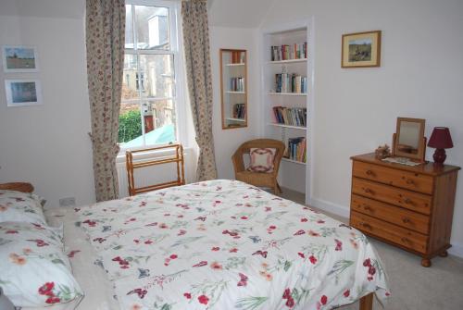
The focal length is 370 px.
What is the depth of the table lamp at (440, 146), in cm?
295.9
